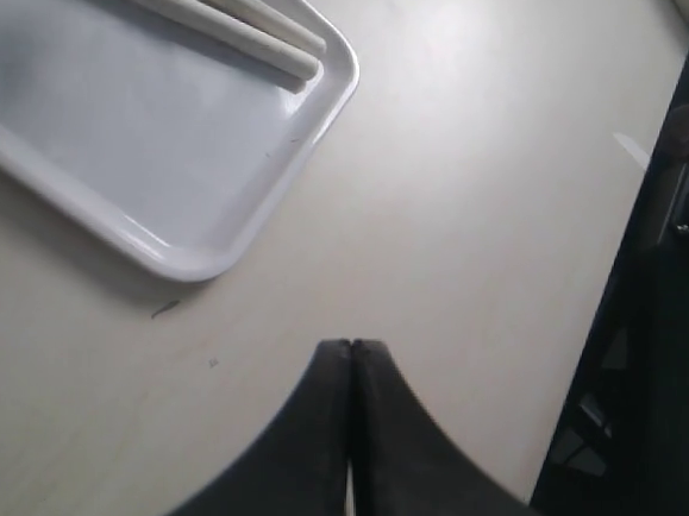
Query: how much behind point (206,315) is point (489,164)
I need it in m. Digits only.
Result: 0.130
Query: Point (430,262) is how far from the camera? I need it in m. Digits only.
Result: 0.348
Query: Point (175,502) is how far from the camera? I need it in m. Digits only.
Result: 0.243
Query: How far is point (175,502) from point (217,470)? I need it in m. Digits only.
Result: 0.020
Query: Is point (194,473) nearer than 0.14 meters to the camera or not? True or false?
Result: False.
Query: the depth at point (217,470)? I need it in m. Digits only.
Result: 0.255
